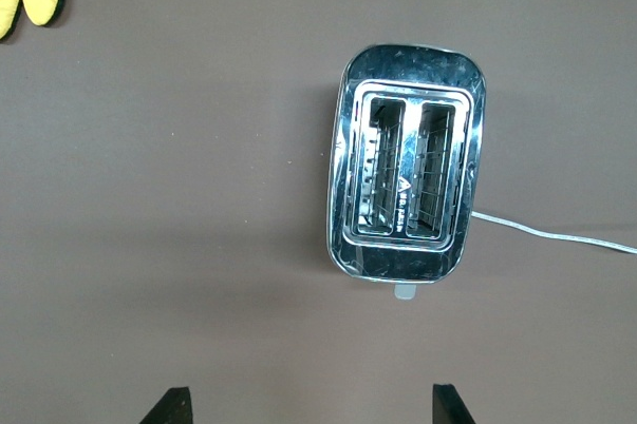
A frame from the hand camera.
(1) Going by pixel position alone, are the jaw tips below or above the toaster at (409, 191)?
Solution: below
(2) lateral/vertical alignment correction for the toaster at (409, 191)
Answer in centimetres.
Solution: right by 8.7, up by 8.4
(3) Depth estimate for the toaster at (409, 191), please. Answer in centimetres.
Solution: 43.1
